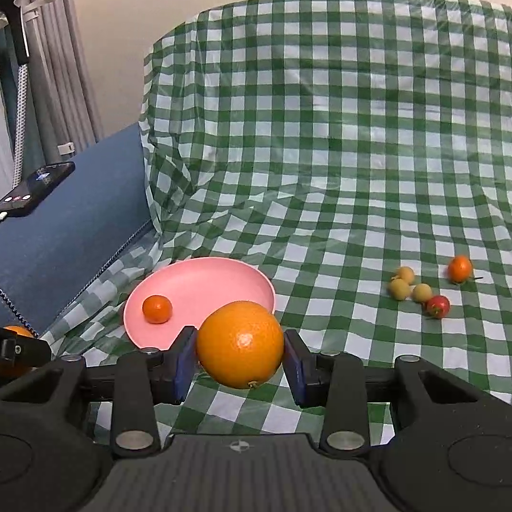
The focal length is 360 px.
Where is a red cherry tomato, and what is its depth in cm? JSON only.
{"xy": [437, 306], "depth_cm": 40.1}
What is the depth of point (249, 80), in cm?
72.3
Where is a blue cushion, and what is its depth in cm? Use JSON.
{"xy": [35, 263], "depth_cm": 40.0}
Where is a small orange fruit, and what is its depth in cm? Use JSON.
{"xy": [158, 308], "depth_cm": 44.3}
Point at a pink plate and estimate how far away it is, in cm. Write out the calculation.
Location: (195, 285)
Edges: (124, 322), (263, 274)
Apparent span = √((263 - 124)² + (322 - 274)²) = 147 px
Actual span ≈ 19.8 cm
Depth = focal length · actual span / apparent span = 360 · 19.8 / 147 = 48.5 cm
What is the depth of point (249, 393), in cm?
36.3
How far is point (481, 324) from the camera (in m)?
0.38
